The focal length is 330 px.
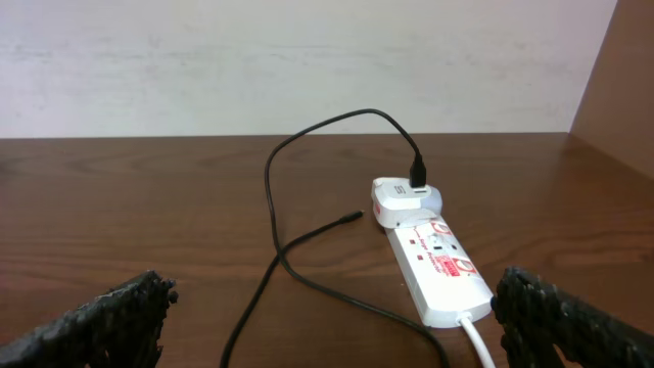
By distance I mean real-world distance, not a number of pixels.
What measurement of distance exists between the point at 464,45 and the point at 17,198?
2.297 feet

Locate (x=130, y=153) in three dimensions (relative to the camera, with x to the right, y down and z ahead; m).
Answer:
(-0.319, -0.047, 0.543)

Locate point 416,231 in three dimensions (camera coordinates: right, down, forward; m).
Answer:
(0.095, 0.051, 0.340)

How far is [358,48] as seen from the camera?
0.547m

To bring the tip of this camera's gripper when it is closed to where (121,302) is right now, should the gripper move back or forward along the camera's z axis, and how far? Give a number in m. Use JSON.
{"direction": "back", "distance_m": 0.018}

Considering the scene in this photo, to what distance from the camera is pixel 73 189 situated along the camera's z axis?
448 millimetres

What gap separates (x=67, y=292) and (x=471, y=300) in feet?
1.171

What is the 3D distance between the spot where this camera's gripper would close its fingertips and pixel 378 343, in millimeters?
195

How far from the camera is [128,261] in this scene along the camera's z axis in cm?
33.6

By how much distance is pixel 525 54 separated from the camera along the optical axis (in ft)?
1.890

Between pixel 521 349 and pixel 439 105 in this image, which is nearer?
pixel 521 349

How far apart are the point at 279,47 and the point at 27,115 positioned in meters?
0.440

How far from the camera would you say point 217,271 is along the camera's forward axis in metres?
0.325

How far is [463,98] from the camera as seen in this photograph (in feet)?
1.991

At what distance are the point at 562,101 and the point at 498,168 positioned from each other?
25.3 cm

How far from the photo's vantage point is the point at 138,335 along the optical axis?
3.18 inches

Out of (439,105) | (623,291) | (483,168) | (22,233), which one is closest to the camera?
(623,291)

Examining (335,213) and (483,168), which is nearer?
(335,213)

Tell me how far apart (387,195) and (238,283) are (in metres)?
0.171

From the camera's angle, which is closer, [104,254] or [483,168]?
[104,254]

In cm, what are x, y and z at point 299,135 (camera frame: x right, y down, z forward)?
(-4.3, -8.3, 59.3)

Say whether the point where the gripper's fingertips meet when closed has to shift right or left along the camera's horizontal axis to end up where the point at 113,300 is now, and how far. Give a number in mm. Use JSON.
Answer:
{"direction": "left", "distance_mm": 48}

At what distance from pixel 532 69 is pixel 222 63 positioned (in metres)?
0.543

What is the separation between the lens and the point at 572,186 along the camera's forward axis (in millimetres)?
471

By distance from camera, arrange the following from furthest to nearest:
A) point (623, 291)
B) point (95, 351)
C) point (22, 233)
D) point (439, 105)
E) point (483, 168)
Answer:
point (439, 105), point (483, 168), point (22, 233), point (623, 291), point (95, 351)

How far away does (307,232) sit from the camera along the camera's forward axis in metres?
0.377

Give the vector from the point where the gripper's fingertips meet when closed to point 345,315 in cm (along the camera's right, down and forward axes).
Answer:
(1.9, 7.9, 18.8)
